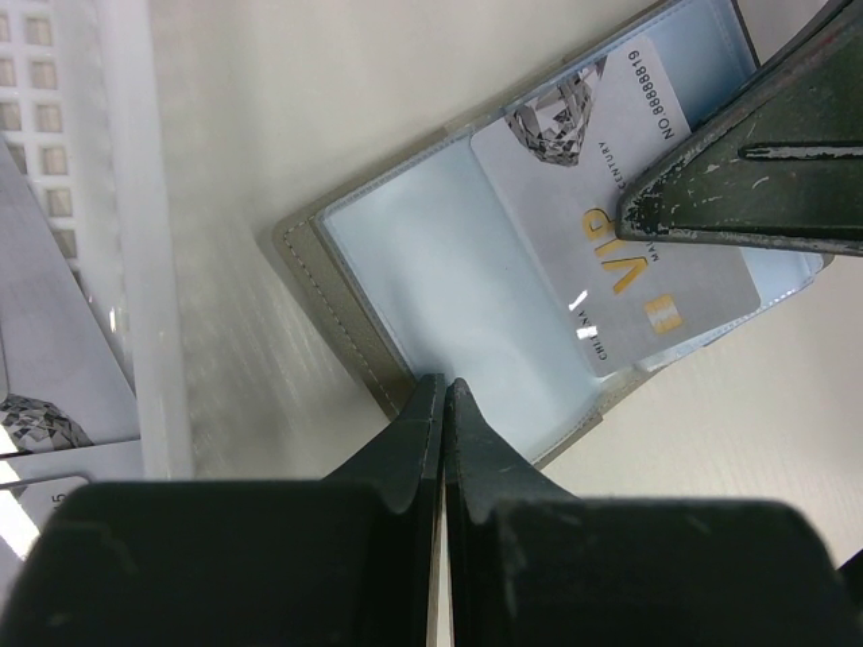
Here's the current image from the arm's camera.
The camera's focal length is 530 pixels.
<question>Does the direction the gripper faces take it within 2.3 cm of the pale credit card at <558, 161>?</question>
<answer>no</answer>
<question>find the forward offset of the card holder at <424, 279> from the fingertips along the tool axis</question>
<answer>Roughly 2.4 cm ahead of the tips.</answer>
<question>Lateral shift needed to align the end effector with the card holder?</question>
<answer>Something like 0.5 cm left.</answer>
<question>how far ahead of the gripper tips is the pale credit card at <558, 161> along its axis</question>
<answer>Roughly 5.2 cm ahead of the tips.</answer>
